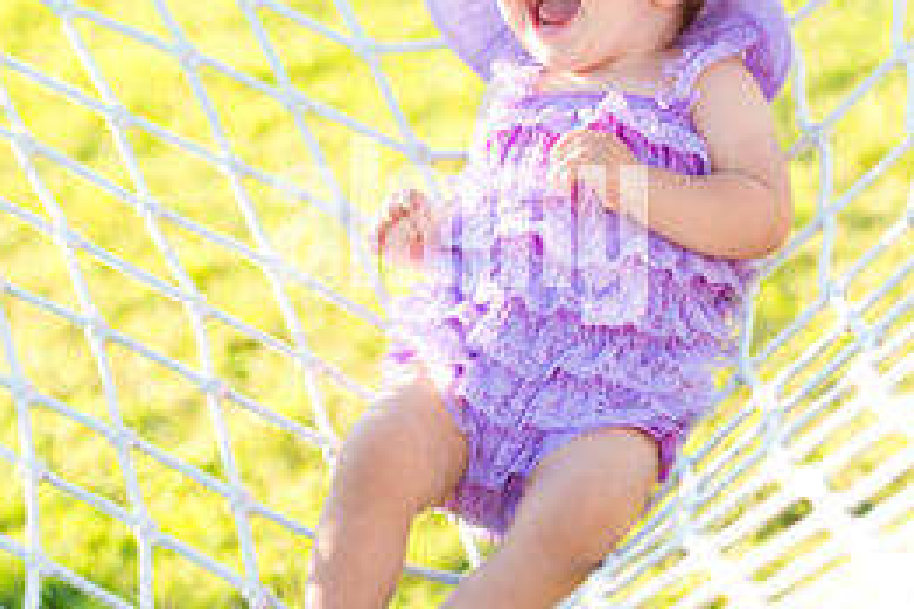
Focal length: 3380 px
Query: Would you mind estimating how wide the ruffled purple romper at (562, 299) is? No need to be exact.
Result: Probably around 0.2 meters.
